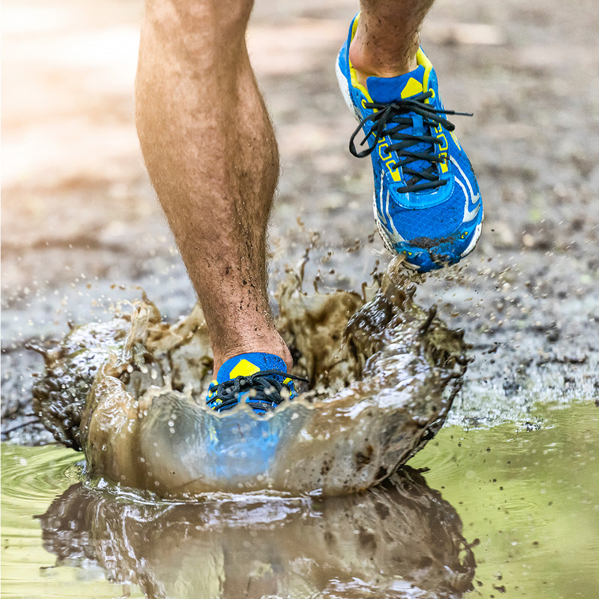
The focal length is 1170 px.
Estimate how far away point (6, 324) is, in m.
1.712
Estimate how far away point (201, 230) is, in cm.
120.4
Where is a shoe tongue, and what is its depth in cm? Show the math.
Pixel: (249, 365)
Opposite edges: (218, 371), (282, 359)
Size in pixels = √((282 - 218)² + (371 - 359)²) = 65 px
Real size ≈ 6.7 cm
Distance = focal length × real size / size in pixels = 1170 × 6.7 / 65 = 120.6 cm
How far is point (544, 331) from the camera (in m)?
1.542
